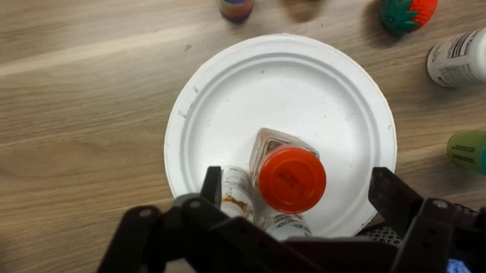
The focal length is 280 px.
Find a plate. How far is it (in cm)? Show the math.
Position in the image: (281, 82)
Edge pixels: (177, 99), (395, 160)
Apparent size = sqrt((395 - 177)**2 + (160 - 99)**2) = 226 px
Real size ~ 21.2 cm
Depth = focal length * real size / apparent size = 280 * 21.2 / 226 = 26.3 cm
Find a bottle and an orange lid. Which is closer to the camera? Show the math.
Bottle: pixel (456, 61), depth ~ 23.3 cm
Orange lid: pixel (292, 173), depth ~ 17.5 cm
Comparison: 17.5 < 23.3
Closer: orange lid
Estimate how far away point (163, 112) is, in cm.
27.6
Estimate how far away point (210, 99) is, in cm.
26.7
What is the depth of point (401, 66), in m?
0.27
